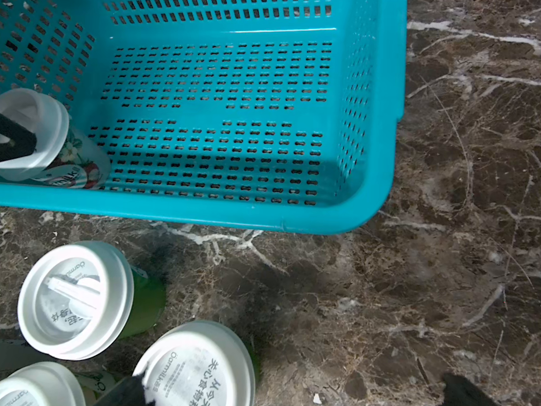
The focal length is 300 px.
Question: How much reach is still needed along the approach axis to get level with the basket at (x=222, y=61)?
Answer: ~294 mm

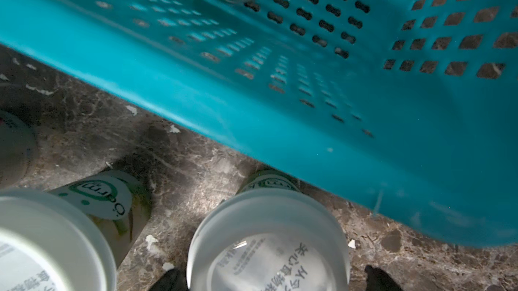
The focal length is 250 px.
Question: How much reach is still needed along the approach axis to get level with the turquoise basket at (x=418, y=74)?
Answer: ~55 mm

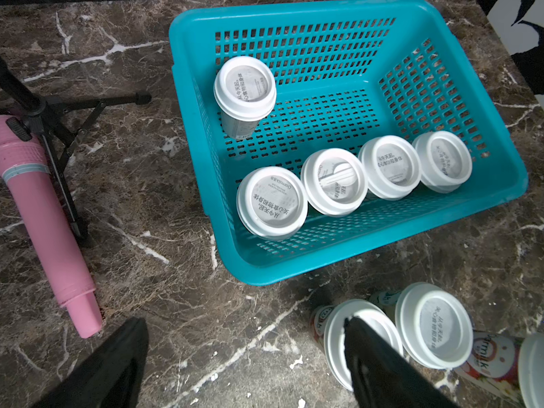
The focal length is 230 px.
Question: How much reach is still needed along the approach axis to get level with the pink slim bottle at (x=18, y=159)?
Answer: ~161 mm

